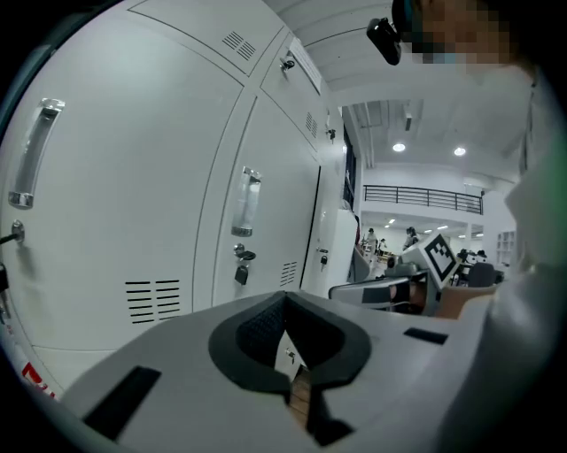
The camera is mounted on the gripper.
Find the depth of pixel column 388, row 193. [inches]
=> About 201.3 inches from the camera.
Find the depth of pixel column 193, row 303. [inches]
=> About 6.1 inches from the camera.
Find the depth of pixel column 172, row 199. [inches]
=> About 4.9 inches from the camera.
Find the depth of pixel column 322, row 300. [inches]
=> About 3.5 inches from the camera.
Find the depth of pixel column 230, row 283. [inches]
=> About 8.0 inches from the camera.
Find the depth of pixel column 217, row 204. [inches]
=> About 6.8 inches from the camera.
